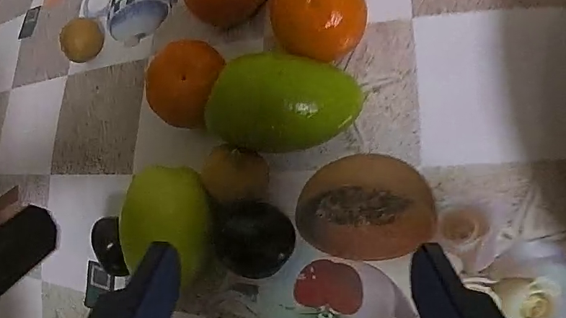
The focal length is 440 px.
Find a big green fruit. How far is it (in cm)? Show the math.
Pixel: (271, 101)
Opposite edges: (212, 91), (355, 118)
Apparent size = √((355 - 212)² + (118 - 91)²) = 146 px
Real size ≈ 5.1 cm
Distance from the camera = focal length · real size / apparent size = 440 · 5.1 / 146 = 15.4 cm
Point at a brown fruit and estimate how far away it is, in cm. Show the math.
Pixel: (231, 173)
Opposite edges: (200, 174), (268, 174)
Apparent size = 268 - 200 = 68 px
Real size ≈ 2.6 cm
Distance from the camera = focal length · real size / apparent size = 440 · 2.6 / 68 = 16.8 cm
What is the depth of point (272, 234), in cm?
15.2
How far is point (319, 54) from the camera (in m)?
0.16
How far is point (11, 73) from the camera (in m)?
0.27
